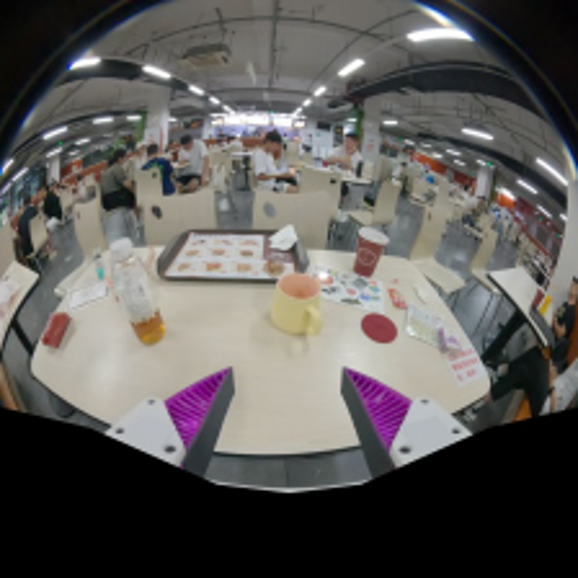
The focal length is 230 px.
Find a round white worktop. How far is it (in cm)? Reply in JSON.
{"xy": [246, 375], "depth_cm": 36.2}
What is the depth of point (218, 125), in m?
5.943
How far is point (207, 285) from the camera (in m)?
0.549
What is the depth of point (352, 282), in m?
0.620
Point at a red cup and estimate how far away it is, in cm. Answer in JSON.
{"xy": [370, 251], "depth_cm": 59.3}
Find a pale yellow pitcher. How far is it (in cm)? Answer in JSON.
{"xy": [300, 303], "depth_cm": 40.1}
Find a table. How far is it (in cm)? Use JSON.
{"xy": [259, 388], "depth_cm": 34.5}
